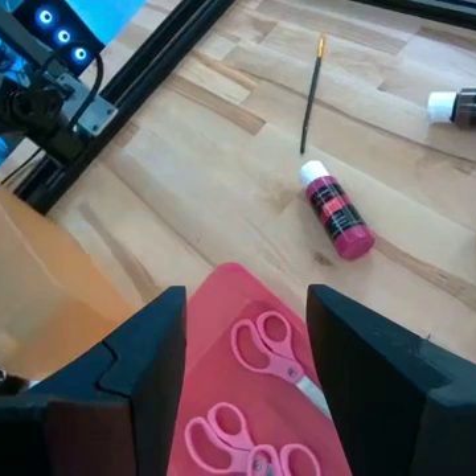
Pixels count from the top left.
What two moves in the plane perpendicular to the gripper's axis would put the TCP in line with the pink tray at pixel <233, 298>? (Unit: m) 0.006m right and 0.138m down
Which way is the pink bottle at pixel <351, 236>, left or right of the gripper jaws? right
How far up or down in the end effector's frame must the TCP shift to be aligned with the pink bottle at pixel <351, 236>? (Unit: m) 0.071m down
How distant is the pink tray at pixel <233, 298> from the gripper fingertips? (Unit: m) 0.291m
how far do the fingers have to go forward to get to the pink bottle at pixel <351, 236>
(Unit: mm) 243mm
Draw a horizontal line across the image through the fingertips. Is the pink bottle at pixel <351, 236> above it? yes
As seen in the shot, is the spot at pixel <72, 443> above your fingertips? no
